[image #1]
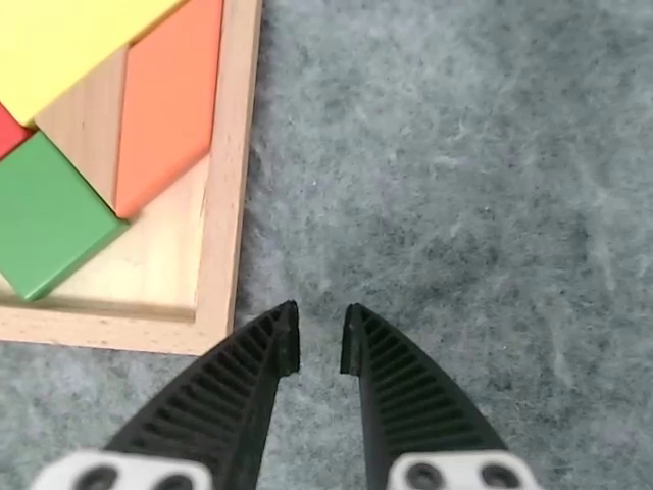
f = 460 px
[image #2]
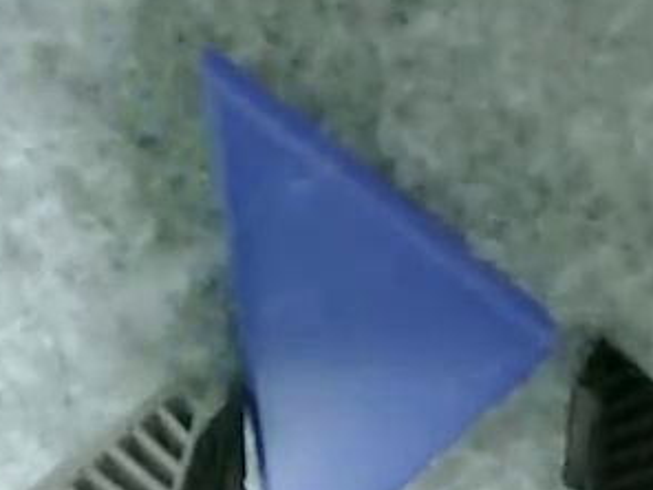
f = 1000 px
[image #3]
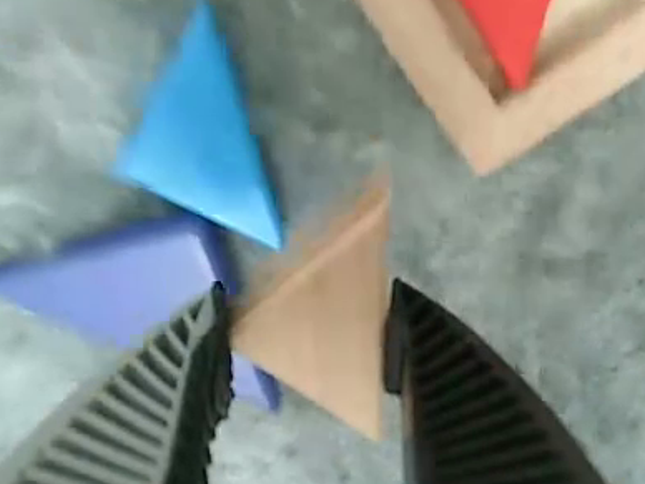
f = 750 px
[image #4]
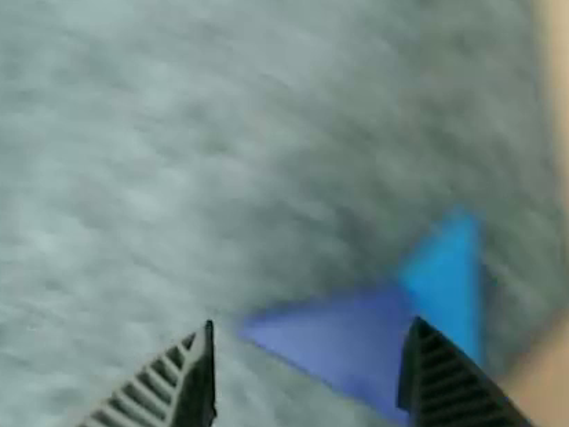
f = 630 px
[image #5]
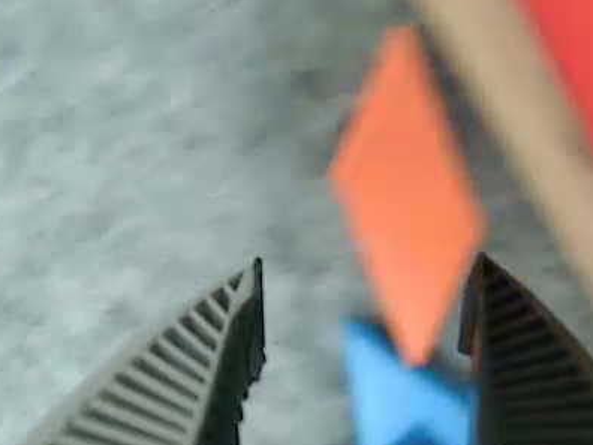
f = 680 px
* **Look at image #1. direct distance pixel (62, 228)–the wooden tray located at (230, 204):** 5 cm.
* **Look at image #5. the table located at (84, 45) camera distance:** 16 cm.
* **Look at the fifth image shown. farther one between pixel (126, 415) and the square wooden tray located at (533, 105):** The square wooden tray located at (533, 105).
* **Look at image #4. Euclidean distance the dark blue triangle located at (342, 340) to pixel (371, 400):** 2 cm.
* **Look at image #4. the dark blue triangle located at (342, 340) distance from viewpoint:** 16 cm.
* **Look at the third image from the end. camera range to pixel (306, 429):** 17 cm.
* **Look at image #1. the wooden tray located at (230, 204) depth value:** 14 cm.
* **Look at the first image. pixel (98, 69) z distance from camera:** 14 cm.
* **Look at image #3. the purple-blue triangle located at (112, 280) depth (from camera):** 14 cm.
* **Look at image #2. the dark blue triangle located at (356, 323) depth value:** 11 cm.
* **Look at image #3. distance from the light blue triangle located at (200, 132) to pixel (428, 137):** 4 cm.
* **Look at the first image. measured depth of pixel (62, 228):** 14 cm.
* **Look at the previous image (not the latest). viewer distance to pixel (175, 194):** 17 cm.
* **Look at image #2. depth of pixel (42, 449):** 12 cm.
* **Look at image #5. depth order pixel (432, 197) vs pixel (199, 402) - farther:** Pixel (432, 197).
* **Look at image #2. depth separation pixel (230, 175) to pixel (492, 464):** 2 cm.
